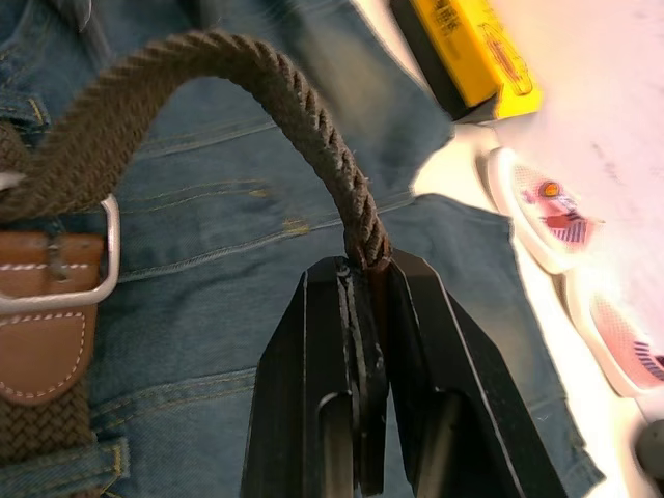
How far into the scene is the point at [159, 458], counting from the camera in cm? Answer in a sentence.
Its depth is about 16.7 centimetres.
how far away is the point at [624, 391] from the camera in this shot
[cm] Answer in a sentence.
It's roughly 50.0 centimetres from the lens.
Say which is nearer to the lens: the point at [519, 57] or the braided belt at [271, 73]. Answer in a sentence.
The braided belt at [271, 73] sits closer.
